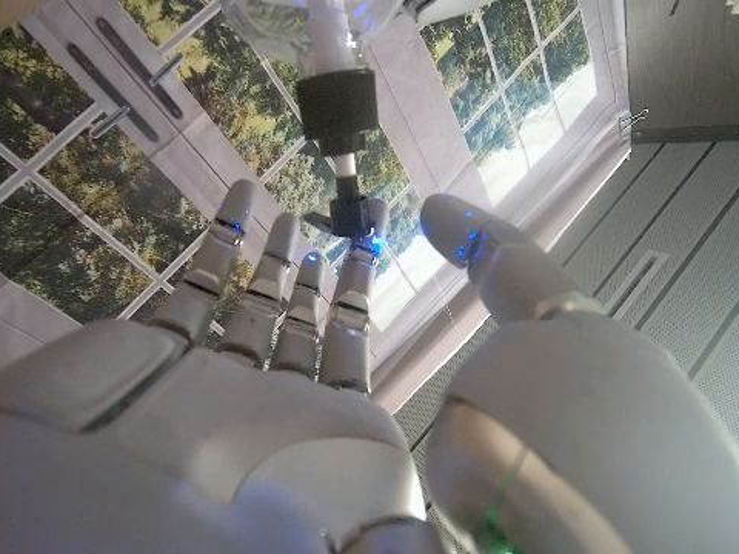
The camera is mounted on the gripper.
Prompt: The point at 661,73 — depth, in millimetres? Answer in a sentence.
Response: From the viewpoint of this photo, the point at 661,73 is 1871 mm away.

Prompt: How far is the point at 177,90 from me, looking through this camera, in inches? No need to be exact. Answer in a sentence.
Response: From the lens, the point at 177,90 is about 18 in away.

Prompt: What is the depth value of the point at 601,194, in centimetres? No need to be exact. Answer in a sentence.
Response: The distance from the camera to the point at 601,194 is 189 cm.

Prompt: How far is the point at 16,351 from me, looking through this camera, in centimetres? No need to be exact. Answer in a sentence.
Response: From the viewpoint of this photo, the point at 16,351 is 44 cm away.

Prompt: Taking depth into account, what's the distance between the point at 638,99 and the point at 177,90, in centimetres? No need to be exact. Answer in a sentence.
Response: The point at 638,99 and the point at 177,90 sit about 239 cm from each other.

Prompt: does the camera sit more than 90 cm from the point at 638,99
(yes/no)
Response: Yes

